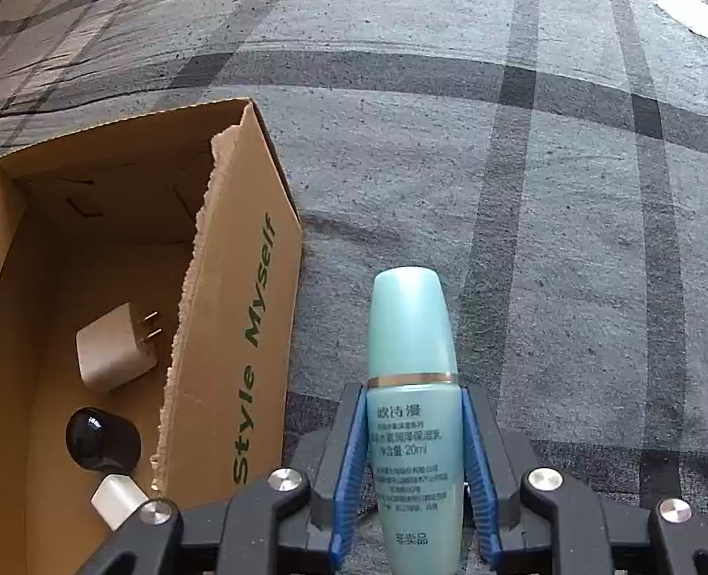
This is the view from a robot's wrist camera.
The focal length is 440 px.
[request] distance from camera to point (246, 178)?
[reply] 18.4 cm
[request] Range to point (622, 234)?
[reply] 24.4 cm
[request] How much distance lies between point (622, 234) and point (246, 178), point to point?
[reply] 23.0 cm
